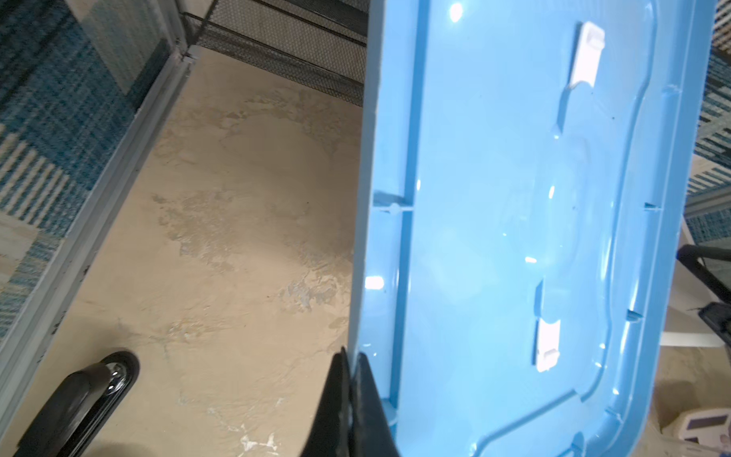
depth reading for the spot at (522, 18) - 11.3 centimetres.
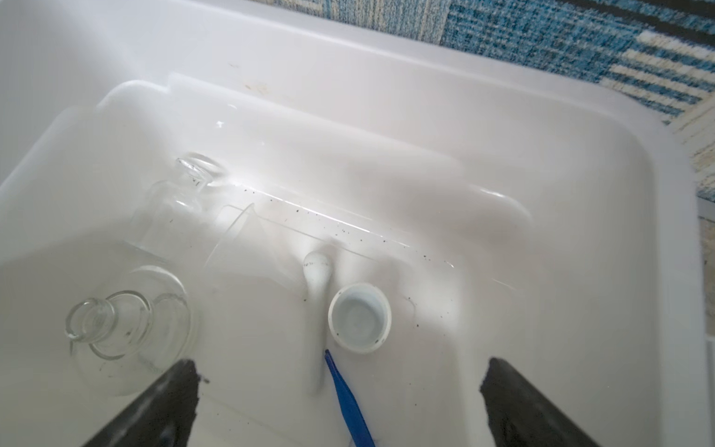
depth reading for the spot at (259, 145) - 23.0 centimetres.
